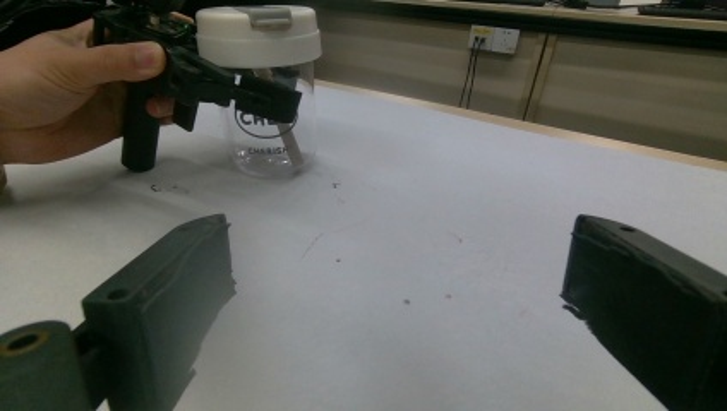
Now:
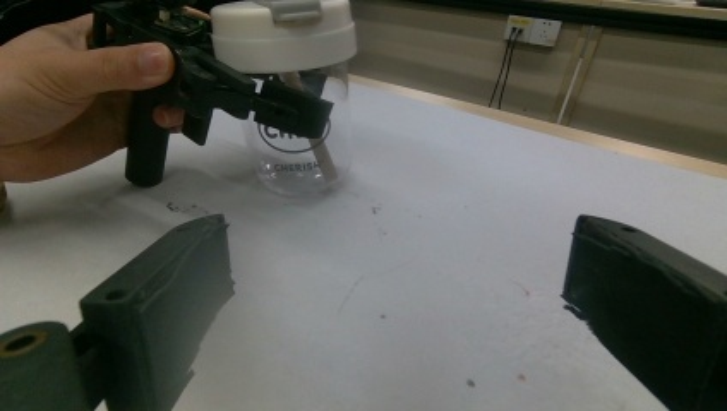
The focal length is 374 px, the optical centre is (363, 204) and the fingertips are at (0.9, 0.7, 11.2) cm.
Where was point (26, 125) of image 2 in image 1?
[39, 111]
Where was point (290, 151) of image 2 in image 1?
[262, 136]
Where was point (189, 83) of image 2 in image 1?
[179, 75]
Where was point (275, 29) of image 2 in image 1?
[252, 32]
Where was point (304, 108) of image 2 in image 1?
[276, 97]
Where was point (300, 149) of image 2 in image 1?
[271, 135]
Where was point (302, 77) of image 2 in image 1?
[273, 74]
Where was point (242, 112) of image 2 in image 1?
[224, 100]
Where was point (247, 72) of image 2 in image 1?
[227, 67]
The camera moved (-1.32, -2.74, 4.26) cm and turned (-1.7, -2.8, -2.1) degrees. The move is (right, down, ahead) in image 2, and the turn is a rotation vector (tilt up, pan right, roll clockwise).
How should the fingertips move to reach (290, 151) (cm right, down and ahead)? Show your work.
In image 1: (262, 136)
Lens distortion: small
With the camera's turn undone = (262, 136) rotated by (1.7, 2.8, 2.1) degrees = (284, 122)
Disparity in y = 122 - 151 = -29 px
Pixels from centre = 122 - 204 = -82 px
Depth = (focal length × move down - pixels from centre × move ahead) / disparity = (374 × (-2.74) - (-82) × 4.26) / (-29) = (-1024.76 - (-349.32)) / (-29) = -675.44 / (-29) = 23.3 cm
Right of the camera = (x - centre x) × depth / focal length = (290 - 363) × 23.3 / 374 = -4.5 cm
Down from the camera = (y - centre y) × depth / focal length = (151 - 204) × 23.3 / 374 = -3.3 cm
From the fingertips = (right, down, depth) - fingertips = (-4.5, -3.3, 23.3) - (0.9, 0.7, 11.2) = (-5.4, -4.0, 12.1) cm
If I closed now, would that point be between the fingertips? no
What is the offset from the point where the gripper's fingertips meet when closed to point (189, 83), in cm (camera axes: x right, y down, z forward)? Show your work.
In image 1: (179, 75)
Lens distortion: small
With the camera's turn undone = (179, 75) rotated by (1.7, 2.8, 2.1) degrees = (204, 59)
Disparity in y = 59 - 83 = -24 px
Pixels from centre = 59 - 204 = -145 px
Depth = (focal length × move down - pixels from centre × move ahead) / disparity = (374 × (-2.74) - (-145) × 4.26) / (-24) = (-1024.76 - (-617.7)) / (-24) = -407.06 / (-24) = 17.0 cm
Right of the camera = (x - centre x) × depth / focal length = (189 - 363) × 17.0 / 374 = -7.9 cm
Down from the camera = (y - centre y) × depth / focal length = (83 - 204) × 17.0 / 374 = -5.5 cm
From the fingertips = (right, down, depth) - fingertips = (-7.9, -5.5, 17.0) - (0.9, 0.7, 11.2) = (-8.8, -6.2, 5.8) cm
If I closed now, would that point be between the fingertips? no
